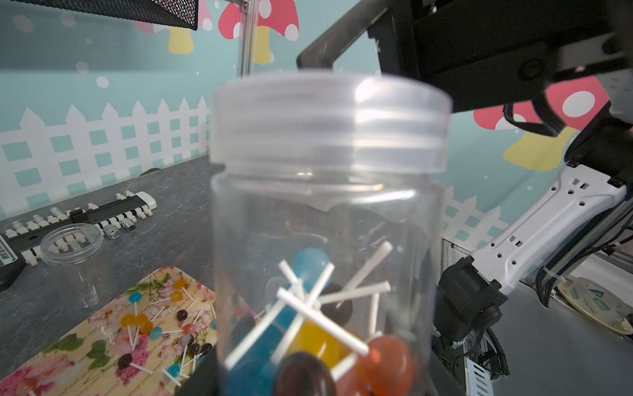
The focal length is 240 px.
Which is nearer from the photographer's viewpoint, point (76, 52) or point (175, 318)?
point (175, 318)

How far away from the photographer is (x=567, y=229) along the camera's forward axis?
0.327m

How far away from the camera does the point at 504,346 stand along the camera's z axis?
0.461 metres

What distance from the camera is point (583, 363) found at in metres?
0.471

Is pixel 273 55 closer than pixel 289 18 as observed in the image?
No

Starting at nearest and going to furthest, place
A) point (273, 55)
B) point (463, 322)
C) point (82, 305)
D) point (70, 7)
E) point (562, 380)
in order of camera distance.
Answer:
1. point (70, 7)
2. point (82, 305)
3. point (463, 322)
4. point (562, 380)
5. point (273, 55)

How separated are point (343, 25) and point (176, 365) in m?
0.383

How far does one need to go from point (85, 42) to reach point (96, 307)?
0.451m

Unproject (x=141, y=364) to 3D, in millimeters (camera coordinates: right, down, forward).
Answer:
(-218, 195, 296)

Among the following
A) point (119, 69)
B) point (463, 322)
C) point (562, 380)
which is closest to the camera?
point (463, 322)

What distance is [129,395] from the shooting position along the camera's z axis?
27.3cm

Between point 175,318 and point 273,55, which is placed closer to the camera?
point 175,318

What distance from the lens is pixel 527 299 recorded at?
23.01 inches

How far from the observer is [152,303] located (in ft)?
1.171

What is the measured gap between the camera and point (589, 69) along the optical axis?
9.2 cm

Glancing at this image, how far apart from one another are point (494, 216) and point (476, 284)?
14.76 inches

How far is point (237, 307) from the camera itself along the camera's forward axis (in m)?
0.061

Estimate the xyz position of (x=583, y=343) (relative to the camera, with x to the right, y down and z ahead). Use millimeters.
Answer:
(582, 296, 514)

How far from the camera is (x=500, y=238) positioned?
365 millimetres

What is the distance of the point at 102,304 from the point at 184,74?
1.790 feet

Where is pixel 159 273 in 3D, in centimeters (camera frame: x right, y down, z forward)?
(-25.9, 11.6, 39.0)

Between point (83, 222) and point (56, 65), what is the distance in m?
0.268

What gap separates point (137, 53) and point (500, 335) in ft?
3.140
